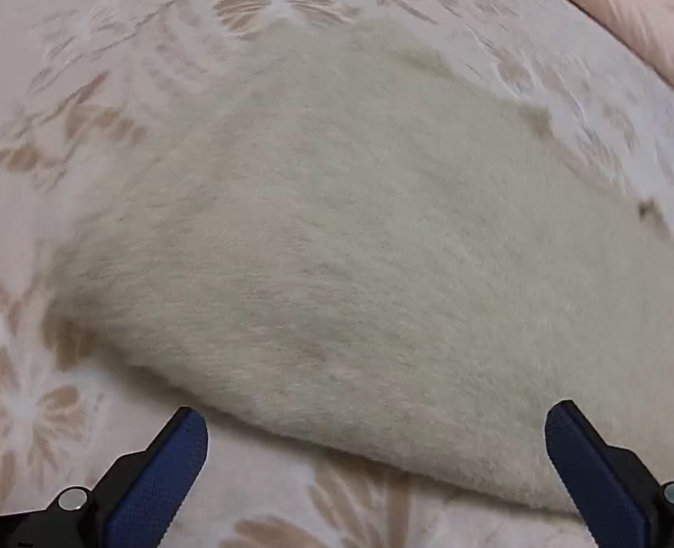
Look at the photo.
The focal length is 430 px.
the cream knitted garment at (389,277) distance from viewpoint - 6 inches
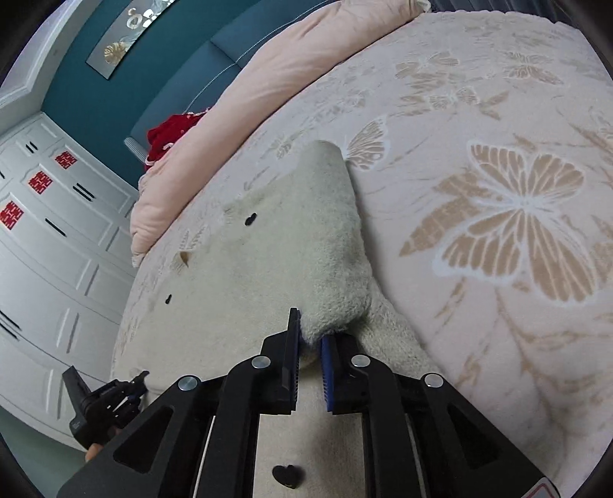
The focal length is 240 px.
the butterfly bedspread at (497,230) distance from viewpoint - 4 inches
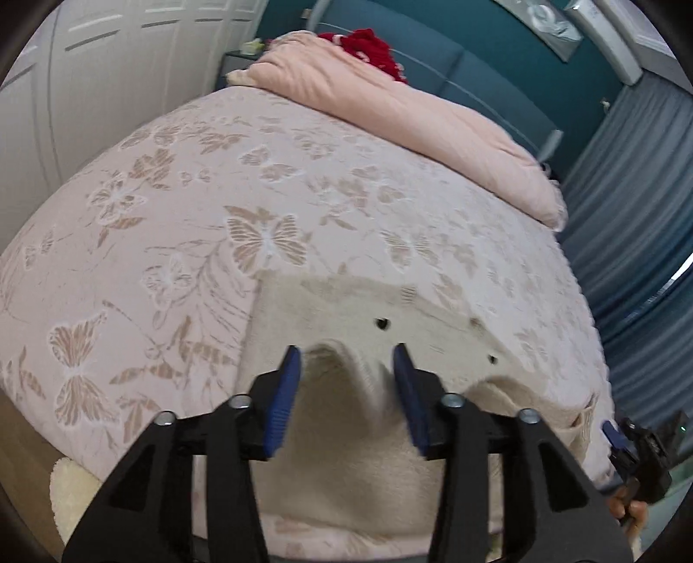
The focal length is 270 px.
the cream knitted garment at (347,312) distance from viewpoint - 13 inches
